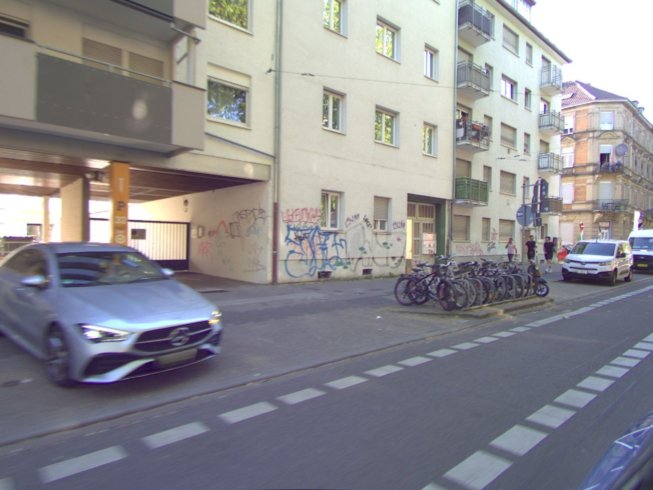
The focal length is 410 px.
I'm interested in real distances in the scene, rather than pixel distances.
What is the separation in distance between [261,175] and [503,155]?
16.6 m

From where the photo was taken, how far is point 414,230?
18775 mm

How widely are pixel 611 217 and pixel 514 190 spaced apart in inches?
925

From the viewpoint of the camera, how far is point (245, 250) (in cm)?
1360

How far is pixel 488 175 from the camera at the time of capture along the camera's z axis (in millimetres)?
22912

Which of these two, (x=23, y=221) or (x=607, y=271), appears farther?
(x=23, y=221)

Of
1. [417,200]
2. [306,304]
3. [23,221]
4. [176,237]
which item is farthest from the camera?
[23,221]

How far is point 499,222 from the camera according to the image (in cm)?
2359

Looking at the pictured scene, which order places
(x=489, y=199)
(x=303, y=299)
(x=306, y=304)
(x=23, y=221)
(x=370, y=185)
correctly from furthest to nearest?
(x=23, y=221) → (x=489, y=199) → (x=370, y=185) → (x=303, y=299) → (x=306, y=304)

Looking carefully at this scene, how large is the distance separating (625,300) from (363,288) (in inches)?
289

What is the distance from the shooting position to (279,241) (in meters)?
12.8

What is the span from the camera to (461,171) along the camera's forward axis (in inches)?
824

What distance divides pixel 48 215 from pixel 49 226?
0.48m

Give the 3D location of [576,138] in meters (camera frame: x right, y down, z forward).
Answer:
(25.42, -10.42, 42.78)

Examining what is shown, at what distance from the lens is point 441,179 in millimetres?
19049

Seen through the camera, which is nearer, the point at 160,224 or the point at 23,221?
the point at 160,224

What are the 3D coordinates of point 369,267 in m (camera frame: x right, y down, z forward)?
(1.69, 0.86, 16.18)

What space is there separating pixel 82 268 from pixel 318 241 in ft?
26.8

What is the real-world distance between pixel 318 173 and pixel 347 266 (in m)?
3.44

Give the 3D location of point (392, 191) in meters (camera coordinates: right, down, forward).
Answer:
(2.63, -2.10, 16.63)

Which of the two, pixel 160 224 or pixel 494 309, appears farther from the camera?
pixel 160 224

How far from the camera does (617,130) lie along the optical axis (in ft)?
136

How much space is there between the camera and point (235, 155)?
1176 cm
